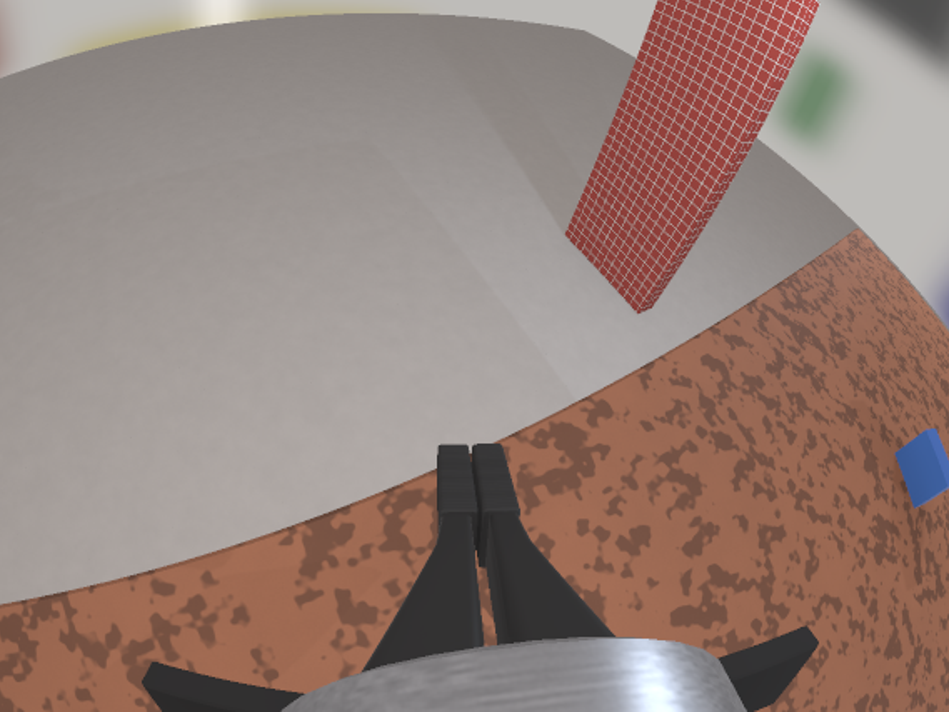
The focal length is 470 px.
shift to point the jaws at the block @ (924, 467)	0.307 meters to the right; 0.055 meters down.
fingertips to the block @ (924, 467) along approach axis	0.015 meters.
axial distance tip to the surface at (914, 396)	0.091 meters.
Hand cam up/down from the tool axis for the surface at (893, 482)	Down.
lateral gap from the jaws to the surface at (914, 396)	0.396 meters to the right.
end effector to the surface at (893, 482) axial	0.025 meters.
